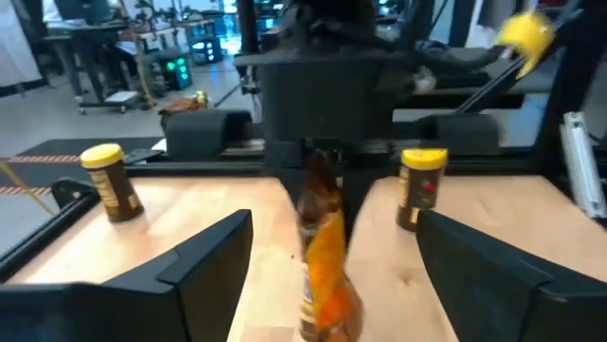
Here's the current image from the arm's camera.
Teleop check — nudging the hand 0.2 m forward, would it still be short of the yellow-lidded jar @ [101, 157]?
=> Yep.
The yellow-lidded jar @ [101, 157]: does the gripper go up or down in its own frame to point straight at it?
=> Down.
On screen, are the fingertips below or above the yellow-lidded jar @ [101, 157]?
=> Below.
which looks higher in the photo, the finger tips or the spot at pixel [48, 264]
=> The finger tips.
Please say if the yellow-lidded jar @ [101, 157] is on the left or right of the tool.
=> Left.
